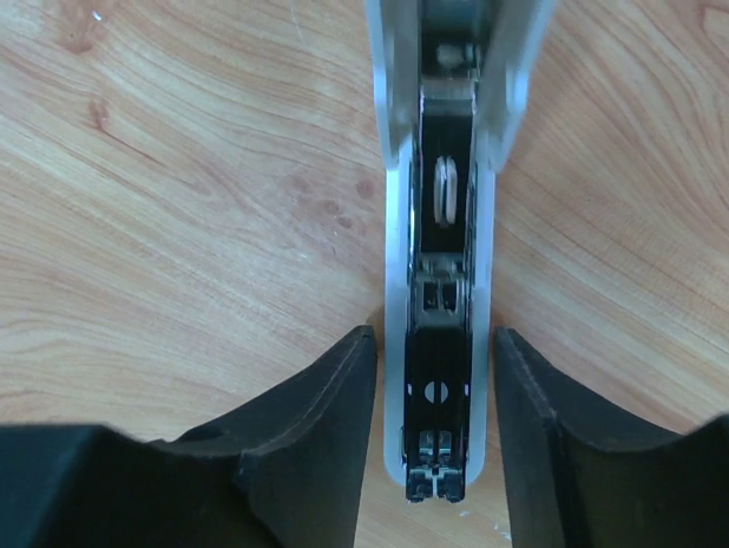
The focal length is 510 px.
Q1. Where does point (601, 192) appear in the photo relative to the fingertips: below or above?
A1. above

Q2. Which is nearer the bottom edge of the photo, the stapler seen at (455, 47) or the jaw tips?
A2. the jaw tips

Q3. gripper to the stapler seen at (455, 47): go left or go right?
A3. right

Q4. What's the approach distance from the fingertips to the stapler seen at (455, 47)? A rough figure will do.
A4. 3cm

